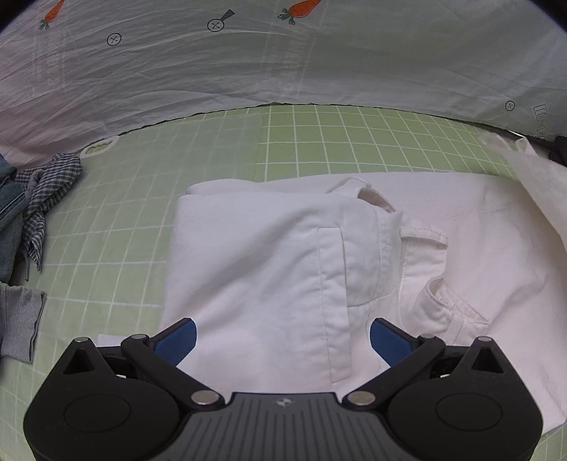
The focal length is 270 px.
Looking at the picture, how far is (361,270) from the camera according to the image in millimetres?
168

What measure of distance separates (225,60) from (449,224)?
423 mm

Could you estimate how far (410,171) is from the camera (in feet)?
0.997

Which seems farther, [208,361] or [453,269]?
[453,269]

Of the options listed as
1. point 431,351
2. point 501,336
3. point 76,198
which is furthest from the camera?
point 76,198

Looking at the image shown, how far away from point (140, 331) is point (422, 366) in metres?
0.220

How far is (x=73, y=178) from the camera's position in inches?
12.36

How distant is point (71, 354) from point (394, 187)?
1.009ft

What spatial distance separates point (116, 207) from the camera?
0.287 m

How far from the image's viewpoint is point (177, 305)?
0.559 ft

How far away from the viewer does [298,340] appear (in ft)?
0.541

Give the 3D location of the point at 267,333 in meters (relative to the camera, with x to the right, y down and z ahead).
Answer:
(-0.011, 0.050, 0.172)

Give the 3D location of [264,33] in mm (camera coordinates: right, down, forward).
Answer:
(-33, -365, 315)

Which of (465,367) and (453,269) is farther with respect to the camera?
(453,269)

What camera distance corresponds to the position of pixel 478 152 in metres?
0.341

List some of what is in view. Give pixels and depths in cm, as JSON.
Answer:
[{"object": "white grid", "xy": [124, 226], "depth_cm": 26.9}]

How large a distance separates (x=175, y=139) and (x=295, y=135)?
18.5 centimetres

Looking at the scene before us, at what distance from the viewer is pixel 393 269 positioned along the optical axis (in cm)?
18.6
